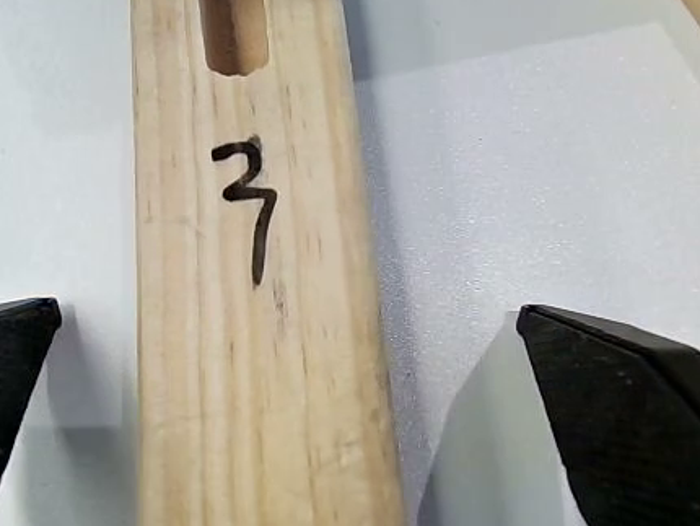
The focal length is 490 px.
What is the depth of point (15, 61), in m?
0.12
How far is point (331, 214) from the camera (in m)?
0.08
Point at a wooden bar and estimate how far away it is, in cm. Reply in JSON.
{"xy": [272, 507], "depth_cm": 6.7}
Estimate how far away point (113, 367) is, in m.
0.10
